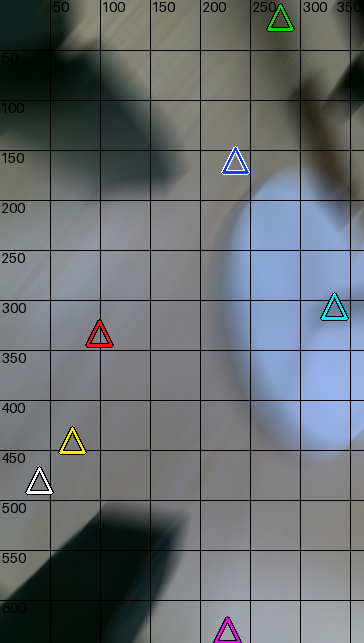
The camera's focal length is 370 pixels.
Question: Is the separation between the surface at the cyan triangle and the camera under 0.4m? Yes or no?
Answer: yes

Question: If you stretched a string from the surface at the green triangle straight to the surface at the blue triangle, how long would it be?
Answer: About 0.177m, straight-line.

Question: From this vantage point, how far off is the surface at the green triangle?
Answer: I'd say 0.316m.

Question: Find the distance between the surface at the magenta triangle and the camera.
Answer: That's 0.189m.

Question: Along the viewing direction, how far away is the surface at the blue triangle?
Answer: Somewhere near 0.249m.

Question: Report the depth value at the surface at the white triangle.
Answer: 0.140m.

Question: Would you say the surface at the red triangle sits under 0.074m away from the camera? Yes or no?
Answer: no

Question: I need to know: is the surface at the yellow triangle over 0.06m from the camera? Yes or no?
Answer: yes

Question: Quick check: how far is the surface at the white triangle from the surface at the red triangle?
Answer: Roughly 0.063m.

